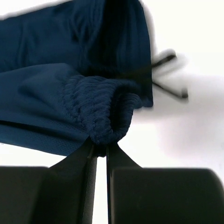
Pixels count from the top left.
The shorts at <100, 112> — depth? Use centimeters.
12.5 centimeters
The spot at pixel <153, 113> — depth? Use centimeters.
28.2 centimeters
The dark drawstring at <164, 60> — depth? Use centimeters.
24.5 centimeters
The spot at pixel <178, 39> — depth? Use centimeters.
23.7 centimeters
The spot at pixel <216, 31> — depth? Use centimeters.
22.2 centimeters
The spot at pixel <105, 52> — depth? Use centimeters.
26.4 centimeters
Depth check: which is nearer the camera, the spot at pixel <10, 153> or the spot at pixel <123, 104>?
the spot at pixel <123, 104>
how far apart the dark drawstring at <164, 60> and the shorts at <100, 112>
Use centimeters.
16.0 centimeters
